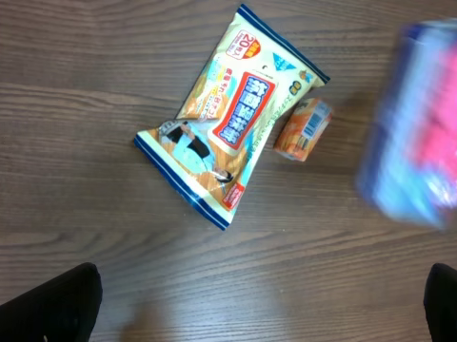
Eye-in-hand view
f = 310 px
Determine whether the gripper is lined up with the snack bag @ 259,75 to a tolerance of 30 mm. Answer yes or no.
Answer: Yes
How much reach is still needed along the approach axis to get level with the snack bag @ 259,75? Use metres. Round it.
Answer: Around 0.29 m
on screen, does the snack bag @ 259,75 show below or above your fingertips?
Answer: Above
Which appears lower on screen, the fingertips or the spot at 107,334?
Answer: The spot at 107,334
